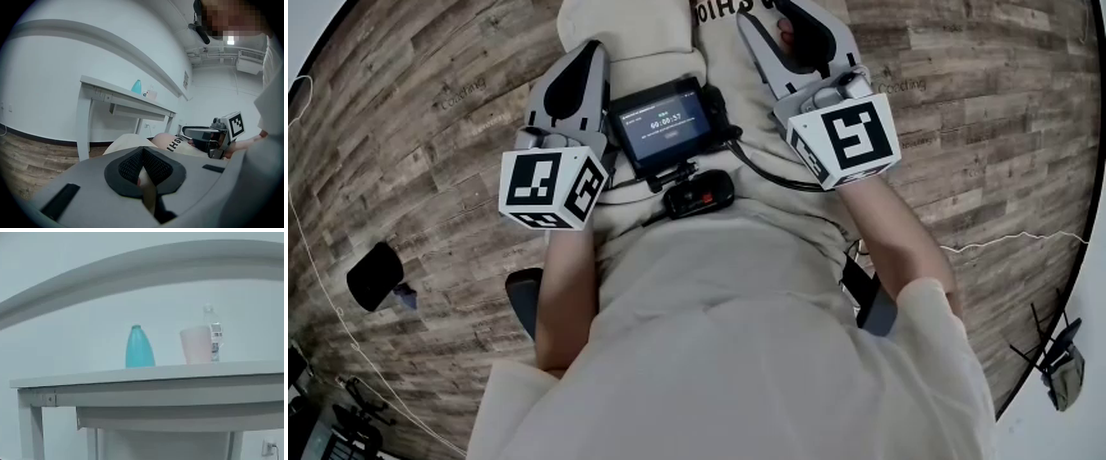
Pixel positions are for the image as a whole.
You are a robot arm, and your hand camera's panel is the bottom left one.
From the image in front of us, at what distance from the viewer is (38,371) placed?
101.2cm

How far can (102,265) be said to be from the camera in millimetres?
1025

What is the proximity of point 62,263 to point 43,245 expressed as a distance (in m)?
0.339

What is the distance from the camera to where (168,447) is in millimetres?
839

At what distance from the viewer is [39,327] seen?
3.614 ft

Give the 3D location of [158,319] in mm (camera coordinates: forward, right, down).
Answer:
(1027, 98, -152)

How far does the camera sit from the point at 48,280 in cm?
100.5

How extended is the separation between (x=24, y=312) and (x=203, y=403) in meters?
1.415

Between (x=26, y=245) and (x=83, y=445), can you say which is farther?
(x=26, y=245)

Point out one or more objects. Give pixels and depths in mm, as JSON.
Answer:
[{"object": "small white cup", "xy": [195, 343], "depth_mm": 447}, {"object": "white table", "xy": [180, 379], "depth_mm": 321}]

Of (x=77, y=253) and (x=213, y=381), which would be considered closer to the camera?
(x=213, y=381)

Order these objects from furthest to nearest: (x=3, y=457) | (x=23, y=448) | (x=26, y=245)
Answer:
(x=26, y=245) > (x=3, y=457) > (x=23, y=448)

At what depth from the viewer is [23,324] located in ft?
3.706

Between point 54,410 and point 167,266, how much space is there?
120.0cm

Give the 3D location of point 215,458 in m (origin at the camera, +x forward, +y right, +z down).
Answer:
(0.810, 0.447, 0.559)

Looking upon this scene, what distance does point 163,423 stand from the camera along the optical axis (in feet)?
1.188

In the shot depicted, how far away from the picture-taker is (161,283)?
1.085 m

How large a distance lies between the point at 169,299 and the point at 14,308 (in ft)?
4.023
